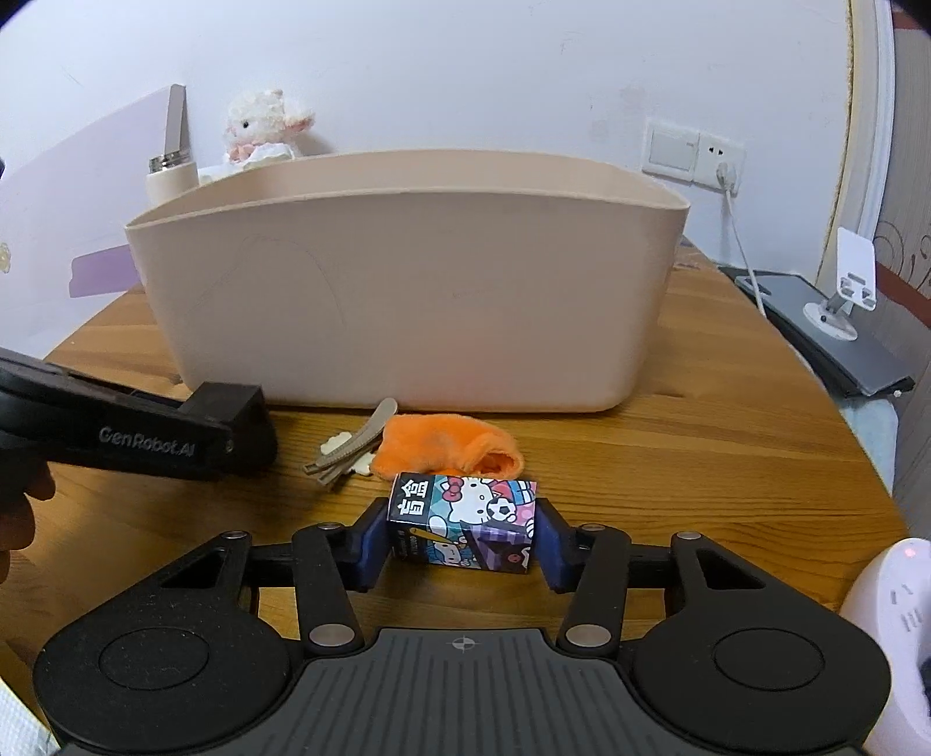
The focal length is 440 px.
What does the Hello Kitty printed box measure lengthwise in cm? Answer in a sentence. The object referred to as the Hello Kitty printed box is roughly 4.3 cm long.
I want to know how far the Hello Kitty printed box is from the camera. Answer in cm. Answer in a sentence. By my estimate, the Hello Kitty printed box is 12.4 cm from the camera.
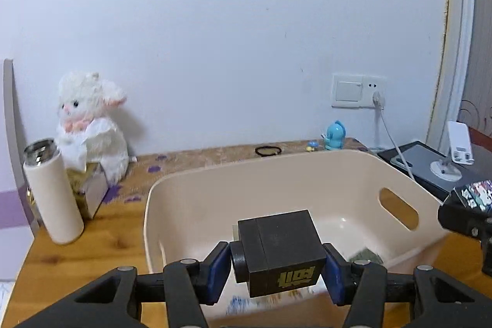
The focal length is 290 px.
I want to know how far the white plush lamb is from the camera. Answer in cm. Answer in a sentence. By my estimate, the white plush lamb is 43.3 cm from the camera.
